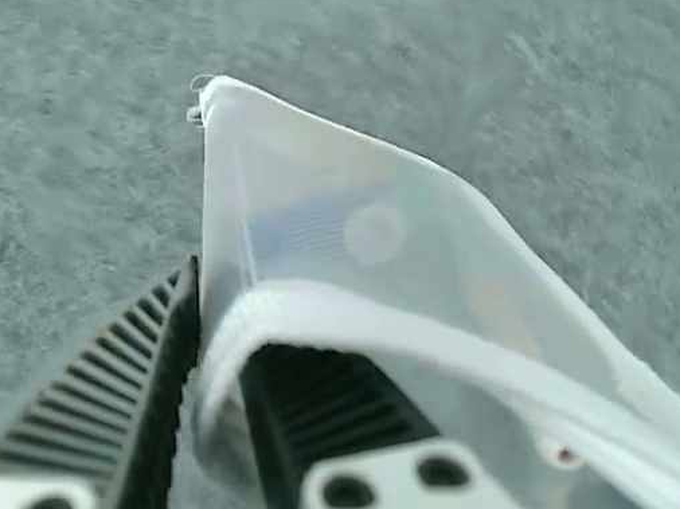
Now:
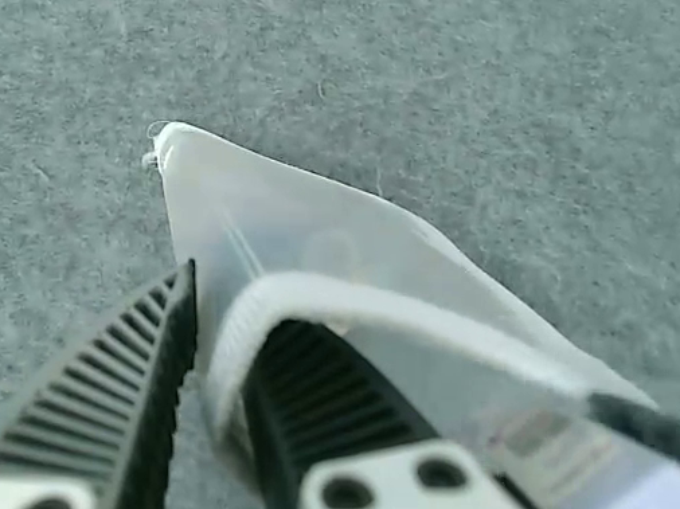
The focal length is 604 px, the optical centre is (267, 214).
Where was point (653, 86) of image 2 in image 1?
out of view
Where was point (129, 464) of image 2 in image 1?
on the gripper
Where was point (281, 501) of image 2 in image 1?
on the gripper
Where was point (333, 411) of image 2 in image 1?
on the gripper
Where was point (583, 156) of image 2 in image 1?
out of view
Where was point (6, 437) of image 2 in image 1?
on the gripper
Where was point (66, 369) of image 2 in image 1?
on the gripper
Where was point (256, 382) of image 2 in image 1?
on the gripper
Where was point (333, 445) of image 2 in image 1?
on the gripper
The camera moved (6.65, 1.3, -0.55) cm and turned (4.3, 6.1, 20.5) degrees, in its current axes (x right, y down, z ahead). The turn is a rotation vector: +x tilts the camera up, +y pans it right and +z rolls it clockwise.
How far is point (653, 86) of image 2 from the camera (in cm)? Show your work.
In image 1: out of view, so can't triangulate
Depth ≈ 34.5 cm
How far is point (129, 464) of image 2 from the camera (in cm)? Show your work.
In image 1: it moves with the camera, so can't triangulate
Depth ≈ 8.2 cm
